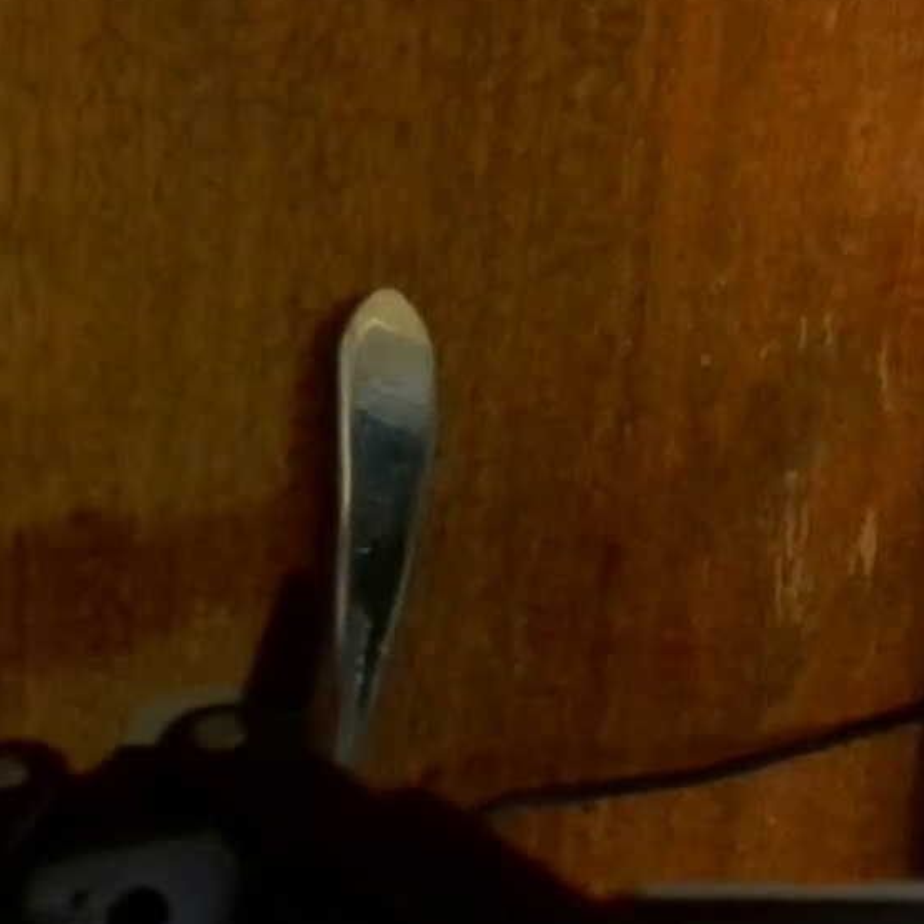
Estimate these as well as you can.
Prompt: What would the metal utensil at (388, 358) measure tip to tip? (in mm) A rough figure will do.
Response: 69 millimeters.

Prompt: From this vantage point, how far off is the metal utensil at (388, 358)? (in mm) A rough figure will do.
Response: 208 millimeters.

